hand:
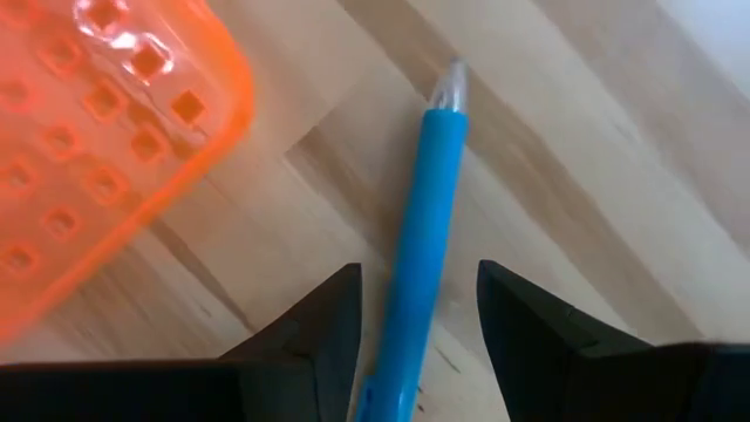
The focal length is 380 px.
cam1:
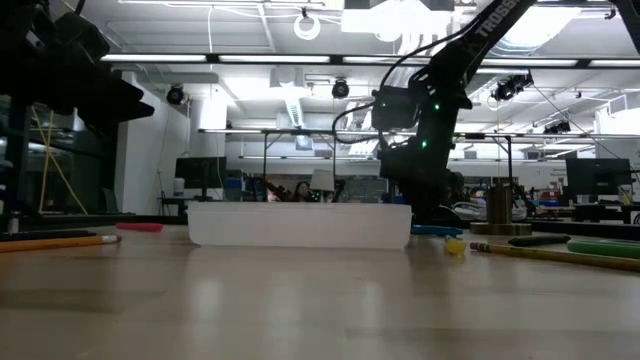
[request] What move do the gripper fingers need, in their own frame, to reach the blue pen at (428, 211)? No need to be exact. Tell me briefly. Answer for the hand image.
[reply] Move 0 cm right, 2 cm up and 0 cm forward.
